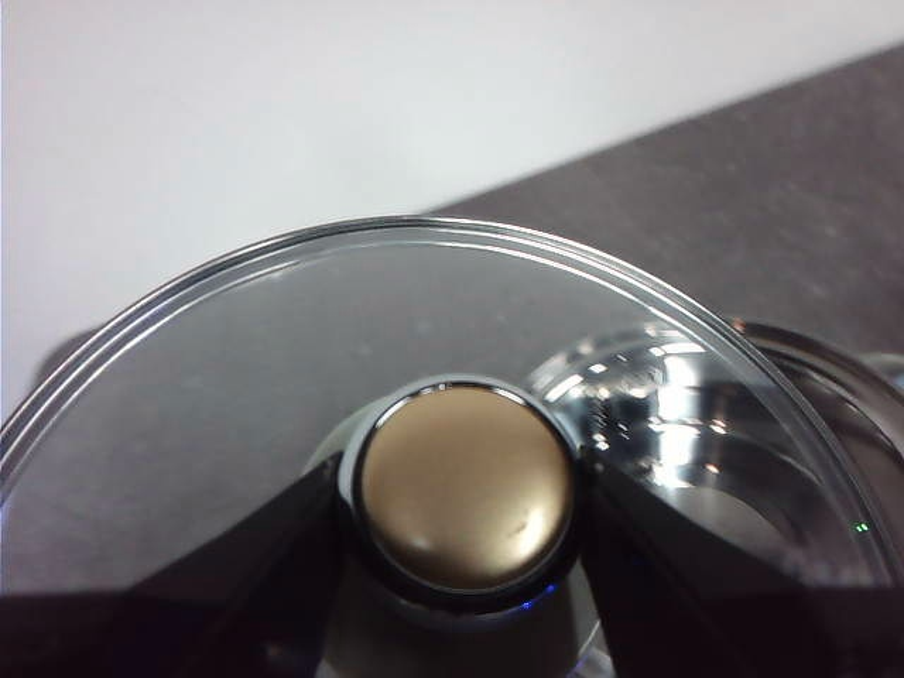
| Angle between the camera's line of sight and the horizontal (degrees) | 44 degrees |
